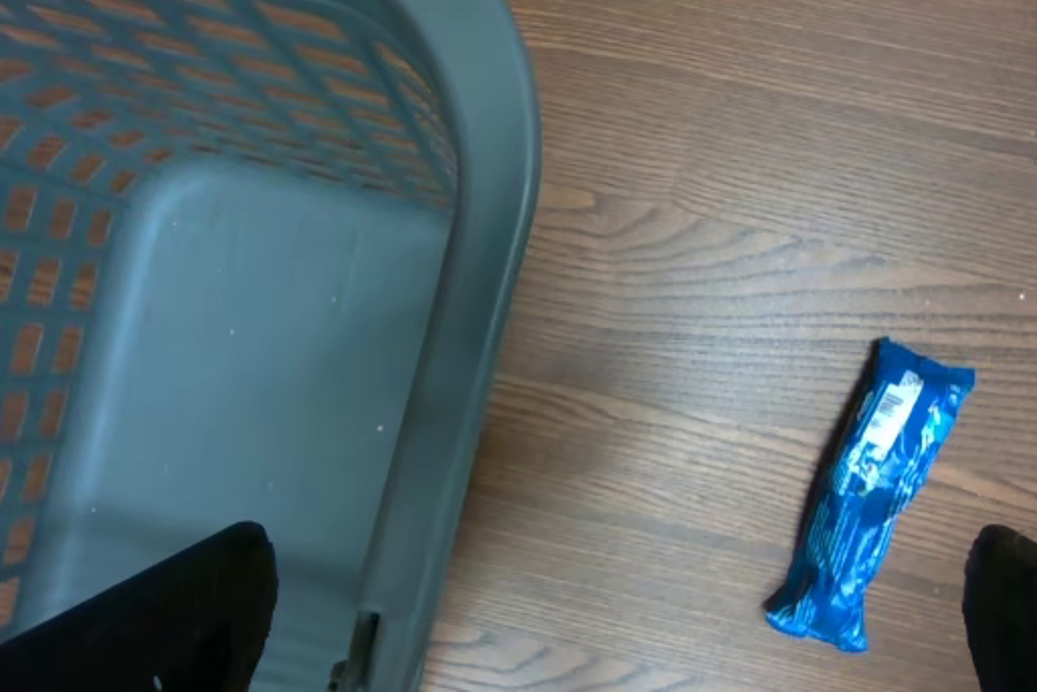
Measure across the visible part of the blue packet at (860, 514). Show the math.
Physical span ≈ 18.0 cm
Endpoints: (811, 635), (925, 358)
Span in pixels = √((925 - 811)² + (635 - 358)²) = 300 px
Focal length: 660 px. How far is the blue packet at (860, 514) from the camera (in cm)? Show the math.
Distance from the camera = focal length · physical span / span in pixels = 660 · 18.0 / 300 = 39.6 cm
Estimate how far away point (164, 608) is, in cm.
7.3
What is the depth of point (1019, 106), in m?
0.41
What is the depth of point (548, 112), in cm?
41.7
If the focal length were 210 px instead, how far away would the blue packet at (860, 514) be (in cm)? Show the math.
Distance from the camera = focal length · physical span / span in pixels = 210 · 18.0 / 300 = 12.6 cm
